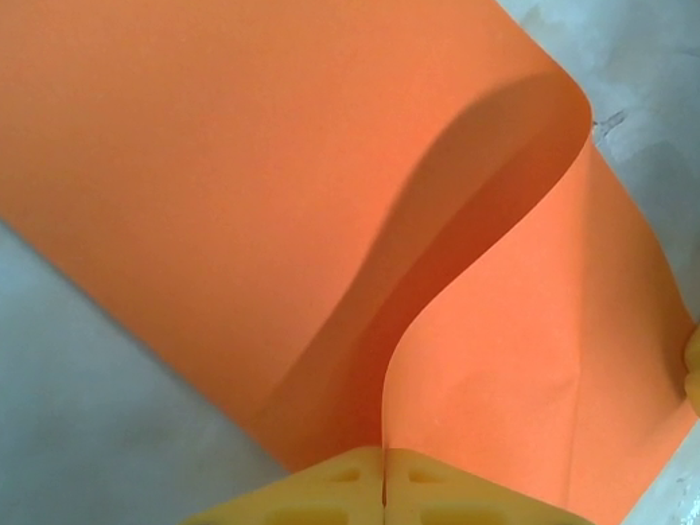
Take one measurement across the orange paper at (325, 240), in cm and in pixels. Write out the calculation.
Actual span ≈ 13.2 cm
Edge pixels: (30, 240), (654, 240)
Span in pixels = 654 − 30 = 624 px
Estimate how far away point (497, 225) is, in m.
0.114
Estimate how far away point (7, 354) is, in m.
0.082
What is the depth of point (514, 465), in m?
0.118
